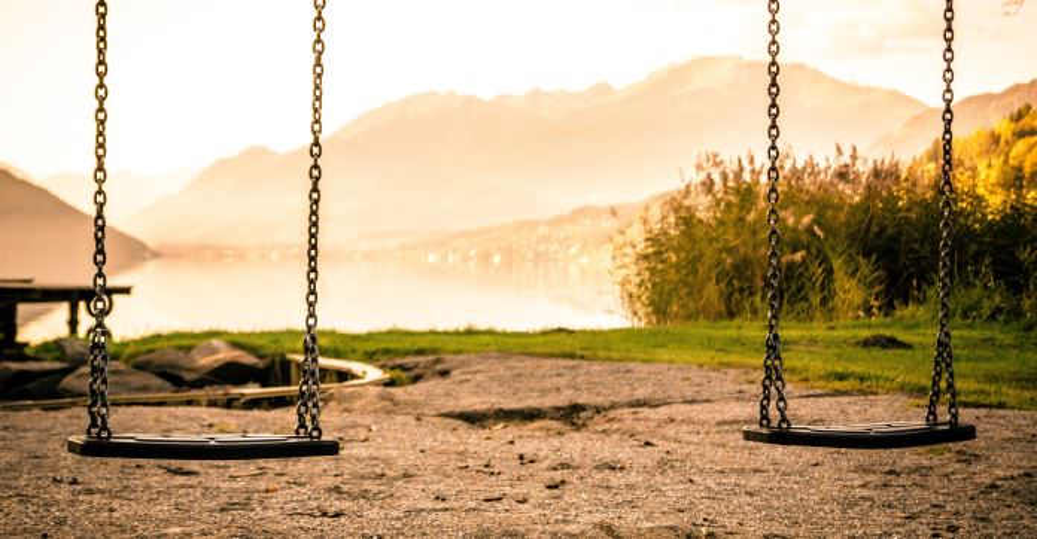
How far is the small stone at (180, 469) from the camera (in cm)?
689.1
